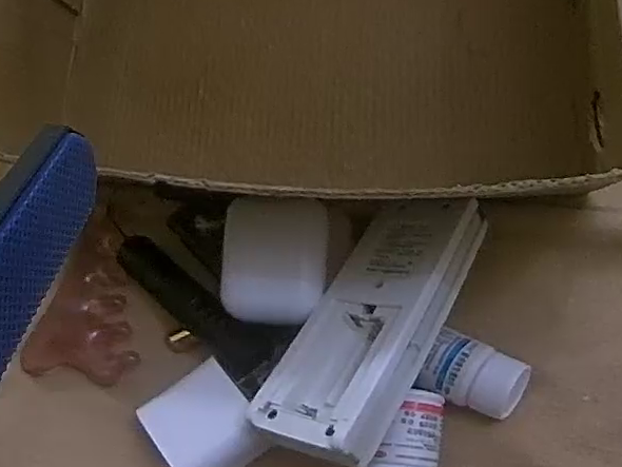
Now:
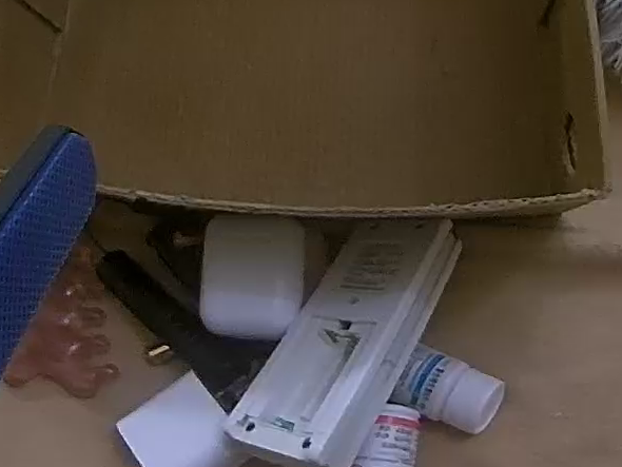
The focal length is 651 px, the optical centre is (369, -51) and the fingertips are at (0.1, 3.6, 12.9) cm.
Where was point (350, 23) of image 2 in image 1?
[373, 1]
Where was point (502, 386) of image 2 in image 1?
[528, 370]
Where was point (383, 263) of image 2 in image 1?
[409, 244]
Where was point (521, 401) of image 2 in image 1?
[550, 384]
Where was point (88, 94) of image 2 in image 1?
[107, 78]
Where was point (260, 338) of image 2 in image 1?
[284, 323]
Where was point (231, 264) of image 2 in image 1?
[253, 247]
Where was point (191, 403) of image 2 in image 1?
[212, 390]
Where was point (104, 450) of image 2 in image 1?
[127, 439]
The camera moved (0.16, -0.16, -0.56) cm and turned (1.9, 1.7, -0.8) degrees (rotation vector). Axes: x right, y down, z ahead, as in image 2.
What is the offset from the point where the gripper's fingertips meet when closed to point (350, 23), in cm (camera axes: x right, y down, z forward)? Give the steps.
Match in image 1: (373, 1)
Lens distortion: small
Corrected for the turn = (373, 1) rotated by (-1.9, -1.7, 0.8) degrees = (353, 23)
Shift in x = 353 - 350 = 3 px, too small to triangulate
Depth by eye ≈ 33.0 cm
Right of the camera = (x - centre x) · depth / focal length = (350 - 369) · 33.0 / 651 = -1.0 cm
Down from the camera = (y - centre y) · depth / focal length = (23 - (-51)) · 33.0 / 651 = 3.8 cm
Offset = (right, down, depth) - fingertips = (-1.0, 3.8, 33.0) - (0.1, 3.6, 12.9) = (-1.1, 0.2, 20.1) cm
Between the fingers? no
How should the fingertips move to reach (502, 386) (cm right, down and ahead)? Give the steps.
Match in image 1: (528, 370)
Lens distortion: too large to triangulate
Depth by eye ≈ 19.7 cm
Right of the camera ≈ 4.9 cm
Down from the camera ≈ 16.1 cm
Offset = (right, down, depth) - fingertips = (4.9, 16.1, 19.7) - (0.1, 3.6, 12.9) = (4.8, 12.5, 6.8) cm
Between the fingers? no
